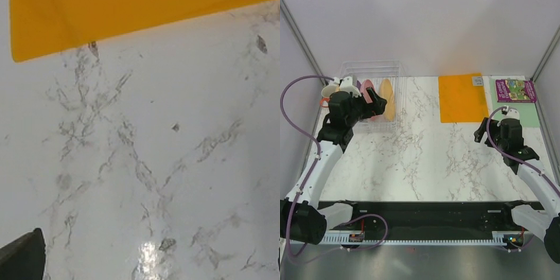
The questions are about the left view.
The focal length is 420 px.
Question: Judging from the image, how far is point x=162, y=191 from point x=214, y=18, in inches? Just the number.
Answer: 5.0

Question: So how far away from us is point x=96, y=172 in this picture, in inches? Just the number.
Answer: 12.3

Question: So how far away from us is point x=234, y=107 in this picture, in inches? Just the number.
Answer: 11.1

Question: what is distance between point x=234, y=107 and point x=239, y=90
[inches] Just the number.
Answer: 0.5

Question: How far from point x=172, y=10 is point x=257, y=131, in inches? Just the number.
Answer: 4.3

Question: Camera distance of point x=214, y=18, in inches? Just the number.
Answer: 11.8

